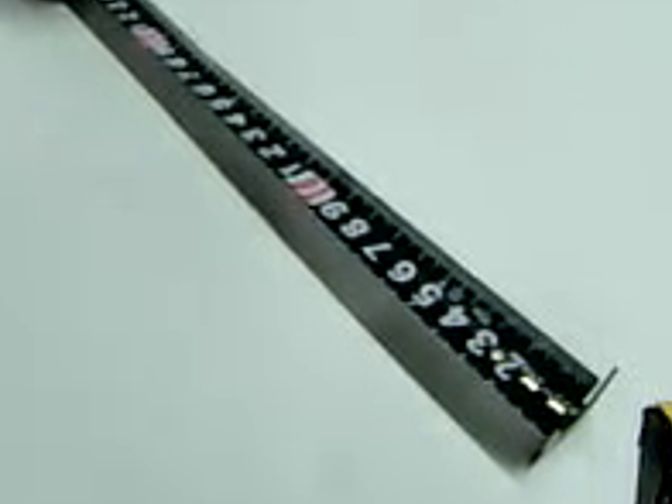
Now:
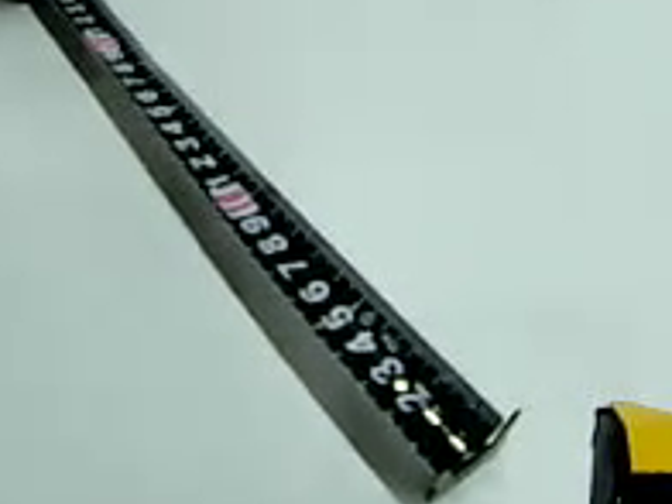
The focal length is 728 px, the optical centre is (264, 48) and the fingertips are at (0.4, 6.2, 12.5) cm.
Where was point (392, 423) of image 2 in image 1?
[494, 390]
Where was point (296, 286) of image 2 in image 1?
[384, 267]
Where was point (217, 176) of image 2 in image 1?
[289, 165]
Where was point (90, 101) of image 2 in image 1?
[141, 94]
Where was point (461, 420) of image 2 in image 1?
[558, 383]
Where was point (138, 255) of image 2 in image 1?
[190, 241]
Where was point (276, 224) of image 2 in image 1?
[354, 208]
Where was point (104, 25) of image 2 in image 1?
[150, 21]
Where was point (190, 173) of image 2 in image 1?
[262, 162]
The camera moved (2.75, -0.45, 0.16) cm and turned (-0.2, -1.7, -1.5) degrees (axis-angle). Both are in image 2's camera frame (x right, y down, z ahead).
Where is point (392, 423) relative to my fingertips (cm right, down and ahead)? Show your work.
In image 1: (494, 390)
Lens distortion: too large to triangulate
Estimated depth ≈ 15.2 cm
Right of the camera ≈ 3.0 cm
Down from the camera ≈ 8.8 cm
Offset = (right, down, depth) − fingertips = (3.0, 8.8, 15.2) − (0.4, 6.2, 12.5) = (2.6, 2.6, 2.7) cm
Between the fingers? no
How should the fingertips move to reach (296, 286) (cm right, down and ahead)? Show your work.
In image 1: (384, 267)
Lens distortion: small
Without the rotation = (384, 267) rotated by (0.2, 1.7, 1.5) degrees = (400, 269)
Shift in x = 400 − 296 = 104 px
Pixels from centre = 400 − 264 = 136 px
Depth = (focal length × move right − pixels from centre × move ahead) ÷ shift = (728 × 2.75 − 136 × 0.16) ÷ 104 = (2002 − 21.76) ÷ 104 = 1980.24 ÷ 104 = 19.0 cm
Right of the camera ≈ 0.9 cm
Down from the camera ≈ 6.5 cm
Offset = (right, down, depth) − fingertips = (0.9, 6.5, 19.0) − (0.4, 6.2, 12.5) = (0.5, 0.3, 6.5) cm
Between the fingers? no
